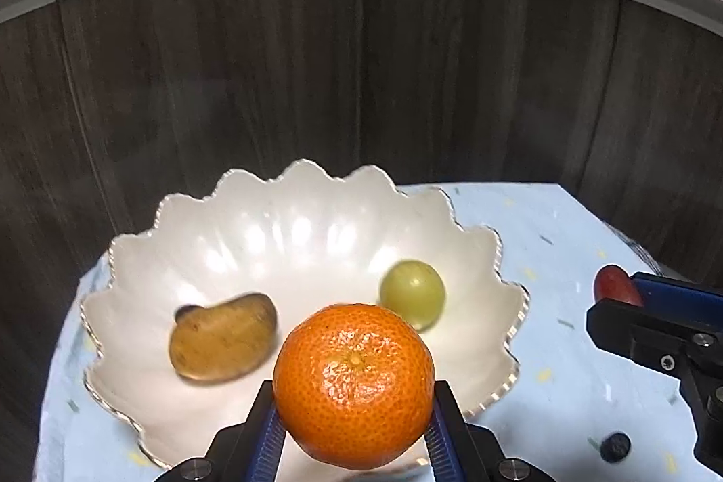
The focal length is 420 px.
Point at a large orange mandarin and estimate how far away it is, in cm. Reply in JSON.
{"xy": [353, 376], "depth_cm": 9.6}
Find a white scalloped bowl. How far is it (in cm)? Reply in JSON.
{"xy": [311, 239], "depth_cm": 35.7}
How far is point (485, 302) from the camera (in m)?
0.271
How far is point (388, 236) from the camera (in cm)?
34.7
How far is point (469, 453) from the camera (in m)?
0.085
